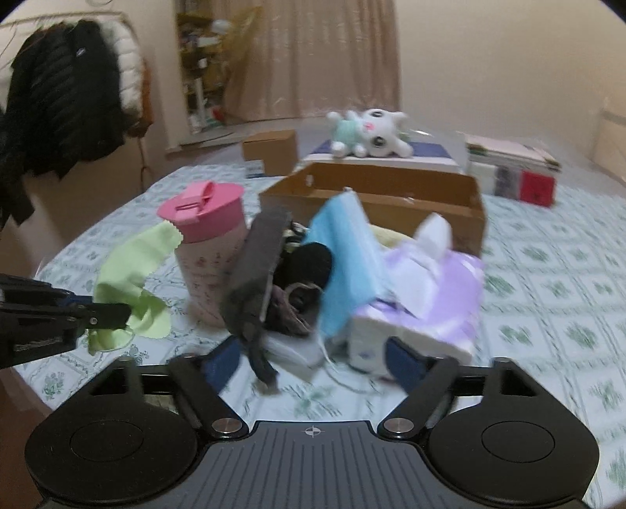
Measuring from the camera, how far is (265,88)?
200.3cm

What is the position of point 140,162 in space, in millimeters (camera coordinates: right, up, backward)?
(-1061, 671, -1501)

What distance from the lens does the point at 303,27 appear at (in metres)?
1.640

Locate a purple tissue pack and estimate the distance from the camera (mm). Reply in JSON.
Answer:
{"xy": [438, 290], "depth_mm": 219}

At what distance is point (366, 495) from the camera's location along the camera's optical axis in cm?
3.8

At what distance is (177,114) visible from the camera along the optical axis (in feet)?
5.420

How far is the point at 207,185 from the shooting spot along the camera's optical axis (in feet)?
0.883

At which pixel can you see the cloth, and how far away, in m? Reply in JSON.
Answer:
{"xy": [133, 274], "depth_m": 0.183}

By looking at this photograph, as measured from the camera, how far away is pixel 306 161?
2.122 feet

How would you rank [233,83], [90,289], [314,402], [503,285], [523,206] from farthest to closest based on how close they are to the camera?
[233,83] → [523,206] → [90,289] → [503,285] → [314,402]

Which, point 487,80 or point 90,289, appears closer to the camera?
point 90,289

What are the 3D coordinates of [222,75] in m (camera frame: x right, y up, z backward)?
(-0.740, 1.613, -1.948)

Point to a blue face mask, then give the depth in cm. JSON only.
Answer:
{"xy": [348, 251], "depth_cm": 26.9}

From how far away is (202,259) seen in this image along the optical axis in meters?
0.266

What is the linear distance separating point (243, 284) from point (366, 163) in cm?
47.7

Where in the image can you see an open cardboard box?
(391, 200)

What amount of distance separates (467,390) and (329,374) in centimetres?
18.3

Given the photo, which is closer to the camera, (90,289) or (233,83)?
(90,289)

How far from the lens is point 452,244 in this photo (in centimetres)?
34.8

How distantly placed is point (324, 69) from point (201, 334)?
2204 mm

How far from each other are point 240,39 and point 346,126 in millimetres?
1424
